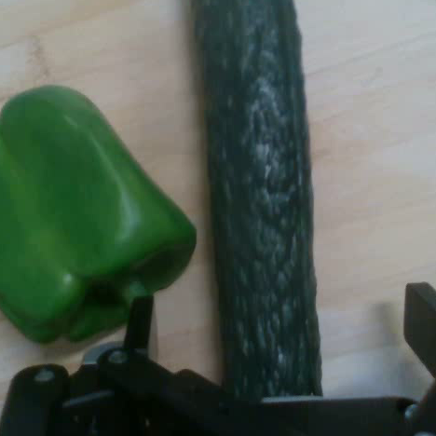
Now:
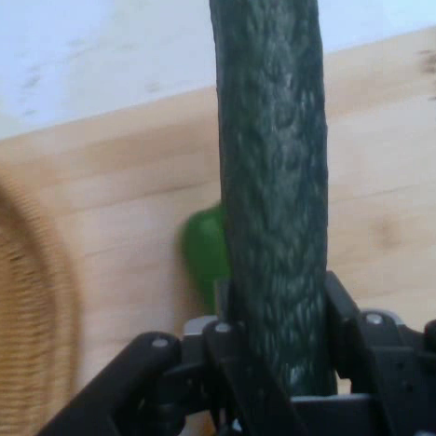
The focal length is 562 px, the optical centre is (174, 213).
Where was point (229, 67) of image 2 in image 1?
moved
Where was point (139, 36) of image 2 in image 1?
out of view
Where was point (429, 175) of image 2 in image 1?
[355, 47]
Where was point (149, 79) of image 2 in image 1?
out of view
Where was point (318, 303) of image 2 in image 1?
moved
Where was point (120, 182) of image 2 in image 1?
out of view
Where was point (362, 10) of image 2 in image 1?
out of view
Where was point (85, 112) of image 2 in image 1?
out of view
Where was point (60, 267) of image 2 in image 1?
out of view
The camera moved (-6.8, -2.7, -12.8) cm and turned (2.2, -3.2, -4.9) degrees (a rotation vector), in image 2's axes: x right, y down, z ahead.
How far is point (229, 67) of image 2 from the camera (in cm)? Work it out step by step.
In image 1: it moved, so can't triangulate
Estimated depth: about 15.2 cm
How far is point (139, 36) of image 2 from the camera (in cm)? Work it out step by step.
In image 1: out of view, so can't triangulate
Estimated depth: about 40.7 cm
